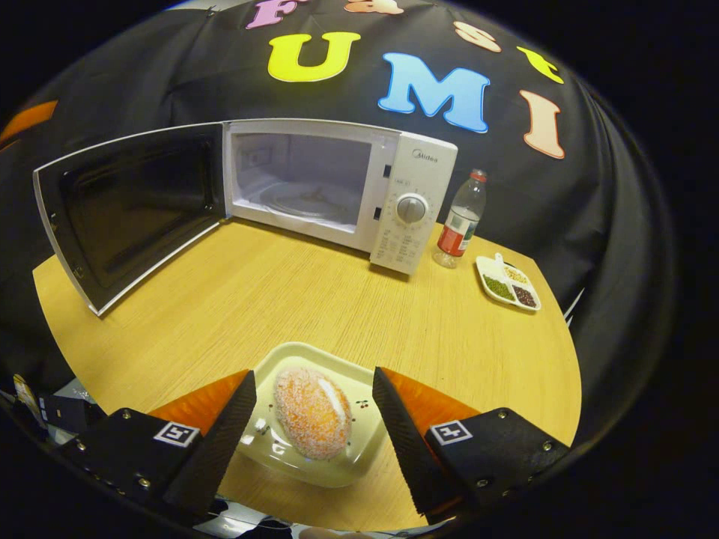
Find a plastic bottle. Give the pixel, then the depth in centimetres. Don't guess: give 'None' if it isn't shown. column 462, row 221, 43.2 cm
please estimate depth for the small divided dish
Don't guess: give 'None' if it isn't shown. Somewhere near 45.1 cm.
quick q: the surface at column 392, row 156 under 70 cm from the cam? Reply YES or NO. YES
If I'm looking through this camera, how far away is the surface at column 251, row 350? 23.1 cm.
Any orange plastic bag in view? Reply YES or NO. NO
